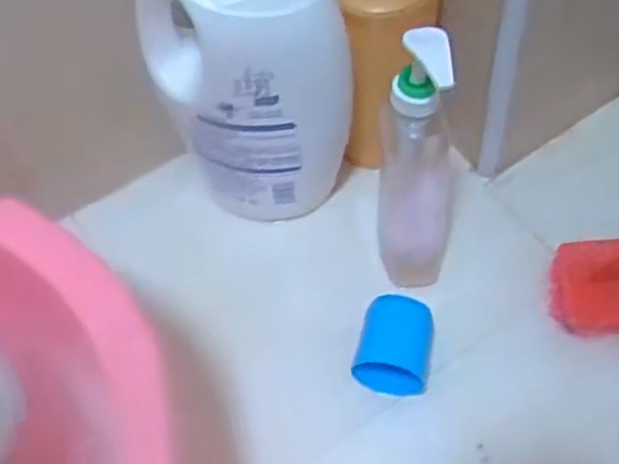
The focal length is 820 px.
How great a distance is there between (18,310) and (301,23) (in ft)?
0.833

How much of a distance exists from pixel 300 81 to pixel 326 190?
0.448 feet

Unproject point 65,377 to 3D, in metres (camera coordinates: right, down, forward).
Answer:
(-0.150, 0.090, 0.512)

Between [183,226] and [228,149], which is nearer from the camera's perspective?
[228,149]

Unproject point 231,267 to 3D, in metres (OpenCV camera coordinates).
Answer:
(-0.067, 0.031, 0.712)

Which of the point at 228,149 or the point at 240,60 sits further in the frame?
the point at 228,149

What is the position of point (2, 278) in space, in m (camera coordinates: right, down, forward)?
(-0.191, 0.029, 0.521)

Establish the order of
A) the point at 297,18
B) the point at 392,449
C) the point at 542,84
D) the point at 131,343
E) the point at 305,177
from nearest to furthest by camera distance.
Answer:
the point at 131,343 < the point at 297,18 < the point at 392,449 < the point at 305,177 < the point at 542,84

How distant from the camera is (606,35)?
0.662m

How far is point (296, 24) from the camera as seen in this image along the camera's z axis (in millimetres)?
521

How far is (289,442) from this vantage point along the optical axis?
577 millimetres

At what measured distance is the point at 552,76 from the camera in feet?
2.274

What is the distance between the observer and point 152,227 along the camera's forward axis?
0.713 metres

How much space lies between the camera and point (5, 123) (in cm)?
58.8

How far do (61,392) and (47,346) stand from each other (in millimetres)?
30

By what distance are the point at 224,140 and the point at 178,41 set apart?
7.6 centimetres

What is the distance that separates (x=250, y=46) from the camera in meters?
0.524

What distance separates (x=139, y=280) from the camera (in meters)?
0.716

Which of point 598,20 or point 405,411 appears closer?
point 405,411

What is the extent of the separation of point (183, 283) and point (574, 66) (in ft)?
1.257

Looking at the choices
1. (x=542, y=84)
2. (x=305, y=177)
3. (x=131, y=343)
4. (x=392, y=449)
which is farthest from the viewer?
(x=542, y=84)

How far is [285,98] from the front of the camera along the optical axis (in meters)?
0.557

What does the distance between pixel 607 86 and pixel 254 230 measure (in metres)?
0.332
